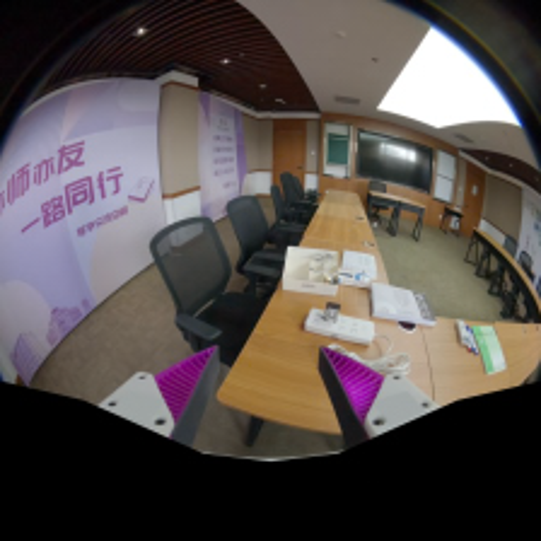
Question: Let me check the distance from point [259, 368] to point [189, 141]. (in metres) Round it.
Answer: approx. 2.85 metres

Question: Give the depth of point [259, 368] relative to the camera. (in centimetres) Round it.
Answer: approx. 52 centimetres

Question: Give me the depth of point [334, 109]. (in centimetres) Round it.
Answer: approx. 384 centimetres

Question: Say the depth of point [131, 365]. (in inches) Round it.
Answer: approx. 46 inches

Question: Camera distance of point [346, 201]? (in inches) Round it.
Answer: approx. 97 inches

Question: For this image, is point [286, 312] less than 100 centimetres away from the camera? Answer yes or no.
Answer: yes

